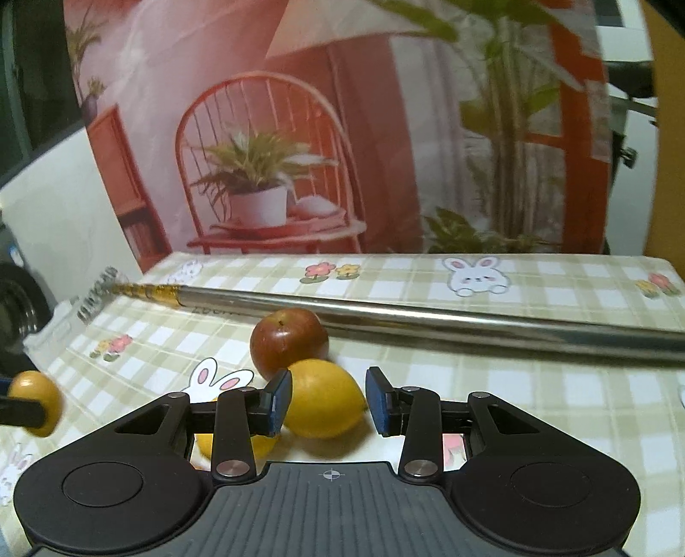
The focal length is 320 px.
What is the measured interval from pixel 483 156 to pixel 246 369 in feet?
1.604

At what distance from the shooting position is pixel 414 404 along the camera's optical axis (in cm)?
9.1

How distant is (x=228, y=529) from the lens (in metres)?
0.039

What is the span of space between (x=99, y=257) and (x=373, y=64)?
134.9 cm

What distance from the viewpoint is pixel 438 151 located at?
48.8 centimetres

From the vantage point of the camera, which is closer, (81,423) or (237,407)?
(237,407)

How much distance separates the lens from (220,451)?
2.41 inches

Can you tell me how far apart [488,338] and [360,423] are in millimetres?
122

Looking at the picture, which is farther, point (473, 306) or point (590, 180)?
point (590, 180)

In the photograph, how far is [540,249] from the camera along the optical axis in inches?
19.86

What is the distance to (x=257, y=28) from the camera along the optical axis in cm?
41.7

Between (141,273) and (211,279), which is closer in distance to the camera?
(211,279)

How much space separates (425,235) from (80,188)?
138.1 centimetres

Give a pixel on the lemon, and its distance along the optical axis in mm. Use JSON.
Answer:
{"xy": [323, 396], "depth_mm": 196}

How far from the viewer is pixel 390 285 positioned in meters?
0.363

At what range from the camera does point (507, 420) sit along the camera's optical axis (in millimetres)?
73

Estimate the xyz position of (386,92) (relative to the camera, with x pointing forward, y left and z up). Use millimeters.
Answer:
(449, -93, 346)

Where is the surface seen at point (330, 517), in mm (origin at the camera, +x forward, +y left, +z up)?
(43, 0, -35)
